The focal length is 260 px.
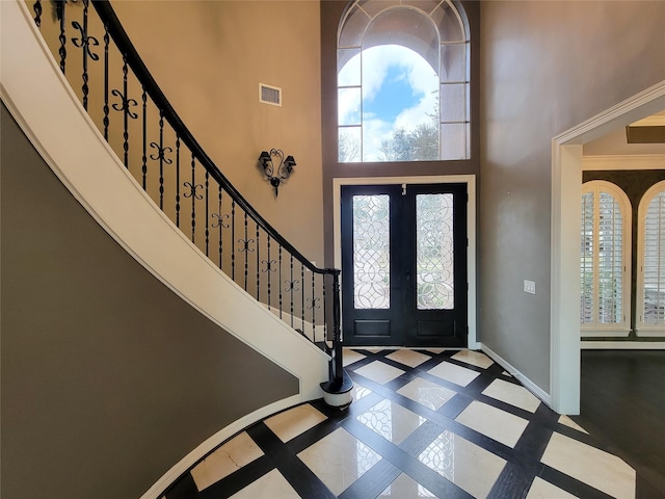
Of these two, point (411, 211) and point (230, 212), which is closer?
point (230, 212)

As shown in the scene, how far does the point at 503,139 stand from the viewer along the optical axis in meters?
3.02

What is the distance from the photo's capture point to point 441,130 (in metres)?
3.72

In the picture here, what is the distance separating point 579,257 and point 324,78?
145 inches

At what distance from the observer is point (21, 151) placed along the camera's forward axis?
1.00 metres

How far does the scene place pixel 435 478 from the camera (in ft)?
5.27

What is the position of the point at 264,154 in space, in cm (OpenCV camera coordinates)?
(-84, -117, 322)

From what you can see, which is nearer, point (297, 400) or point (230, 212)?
point (297, 400)

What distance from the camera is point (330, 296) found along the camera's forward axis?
3672 millimetres

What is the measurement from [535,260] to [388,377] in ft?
6.22

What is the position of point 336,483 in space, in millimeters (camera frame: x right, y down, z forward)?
(22, 1417, 1576)

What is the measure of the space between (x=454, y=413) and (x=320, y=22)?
5008 millimetres

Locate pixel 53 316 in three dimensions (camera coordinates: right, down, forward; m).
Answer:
(-1.16, 0.28, 1.09)

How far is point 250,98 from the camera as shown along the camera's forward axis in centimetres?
321

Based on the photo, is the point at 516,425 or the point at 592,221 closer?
the point at 516,425

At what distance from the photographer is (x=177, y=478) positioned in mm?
1598

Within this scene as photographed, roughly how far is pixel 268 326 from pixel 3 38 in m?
1.91

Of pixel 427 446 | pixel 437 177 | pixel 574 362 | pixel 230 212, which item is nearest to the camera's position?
pixel 427 446

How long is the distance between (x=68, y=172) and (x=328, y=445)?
7.23ft

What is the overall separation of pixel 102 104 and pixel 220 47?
1409 mm

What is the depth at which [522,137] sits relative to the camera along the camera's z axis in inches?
106

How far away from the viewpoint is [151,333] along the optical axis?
1466 millimetres

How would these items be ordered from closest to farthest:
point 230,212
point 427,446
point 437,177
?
point 427,446 < point 230,212 < point 437,177
